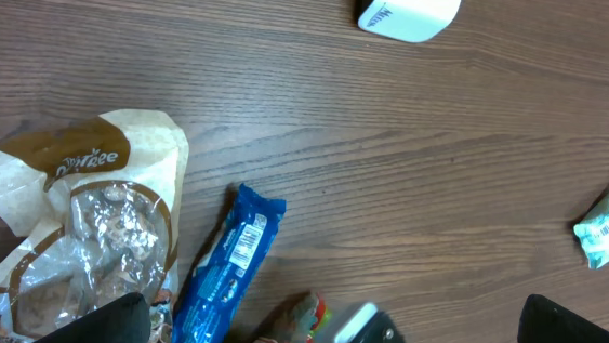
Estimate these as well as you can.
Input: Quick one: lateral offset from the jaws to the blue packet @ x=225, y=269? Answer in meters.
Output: 0.086 to the left
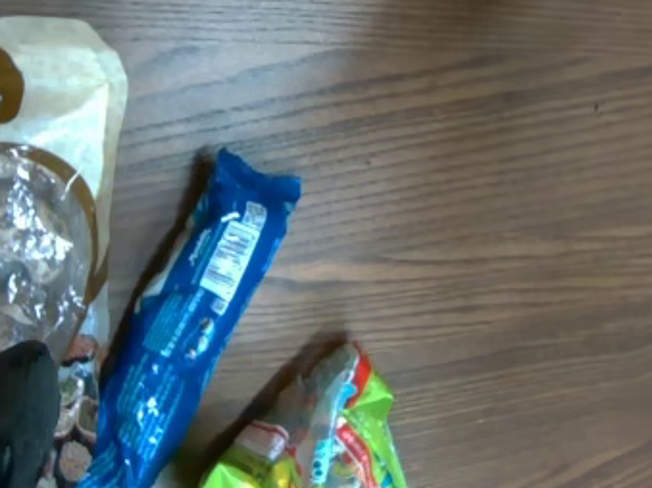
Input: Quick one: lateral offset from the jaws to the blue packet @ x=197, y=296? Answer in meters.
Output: 0.085 to the left
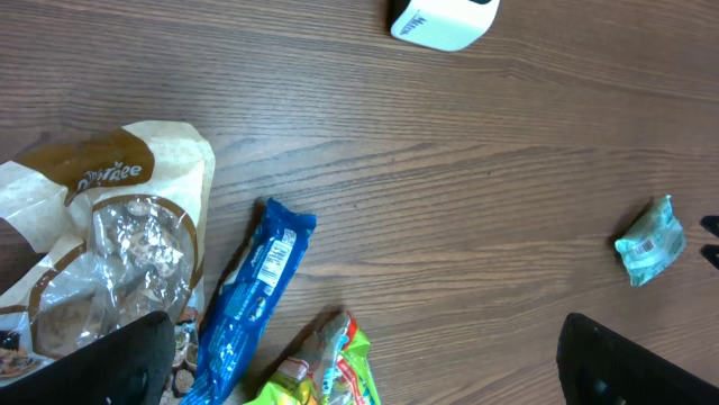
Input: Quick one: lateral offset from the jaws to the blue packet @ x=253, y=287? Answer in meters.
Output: 0.086 to the left
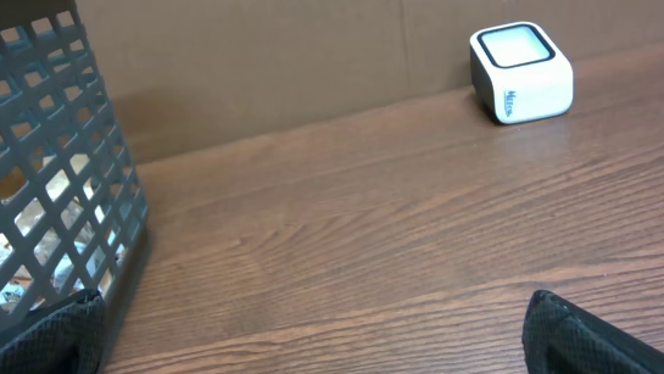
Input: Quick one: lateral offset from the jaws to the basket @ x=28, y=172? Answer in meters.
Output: 0.173 to the left
